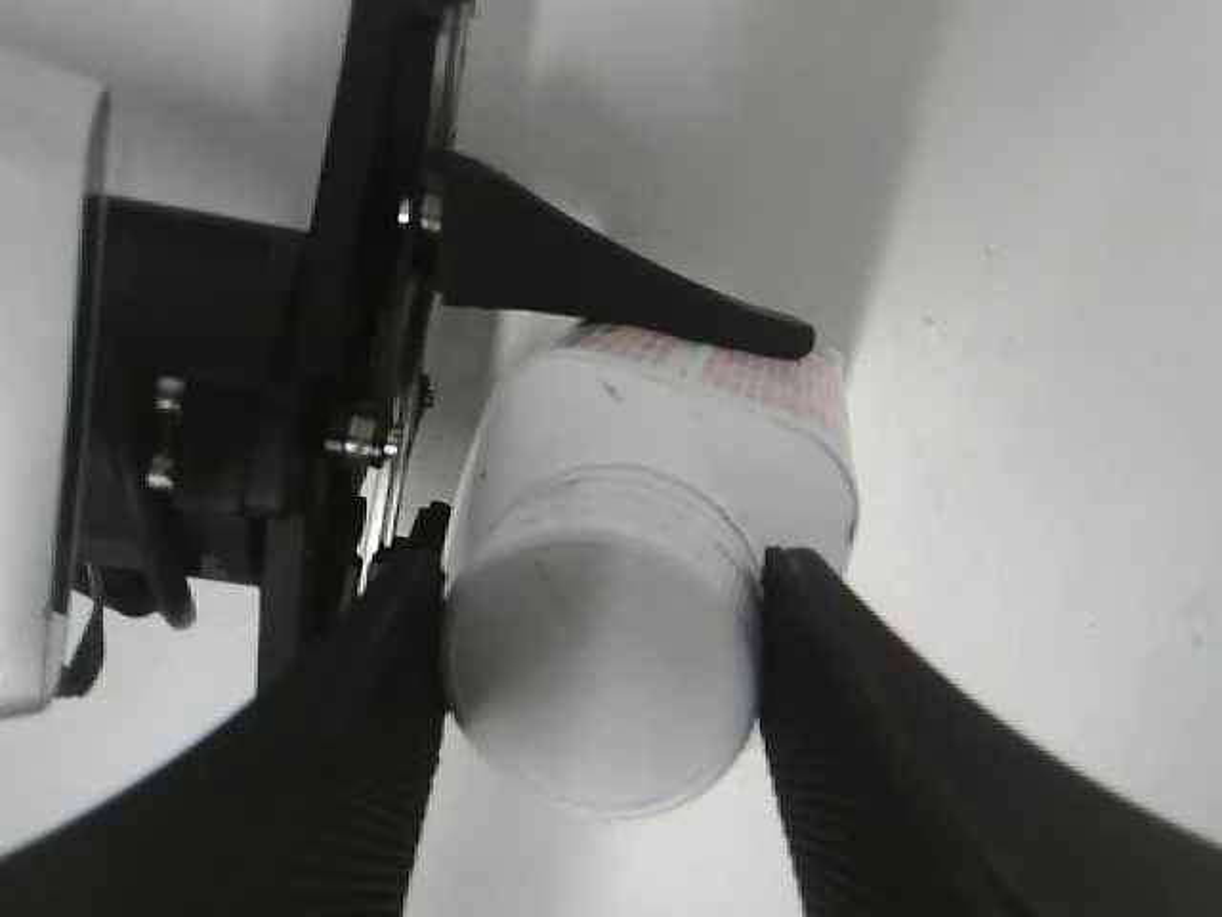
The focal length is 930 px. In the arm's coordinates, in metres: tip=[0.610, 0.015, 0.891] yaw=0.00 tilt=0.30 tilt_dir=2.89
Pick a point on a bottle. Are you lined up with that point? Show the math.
Bottle: pixel (642, 459)
Where the gripper would land: (606, 619)
Gap right in the picture ≈ 0.000 m
Gap up in the picture ≈ 0.014 m
Picture right, in the arm's axes = (cos(yaw), sin(yaw)) = (cos(0.00), sin(0.00)) = (1.000, 0.000)
Picture up, in the arm's axes = (-sin(yaw), cos(yaw)) = (0.000, 1.000)
Move = gap right × picture right + gap up × picture up = 0.000 × (1.000, 0.000) + 0.014 × (0.000, 1.000) = (0.000, 0.014) m
New position = tip + move = (0.610, 0.015) + (0.000, 0.014) = (0.610, 0.029) m
Length of the move = √(0.000² + 0.014²) = 0.014 m
Lined up (within 0.02 m)? 0.014 < 0.02, so yes
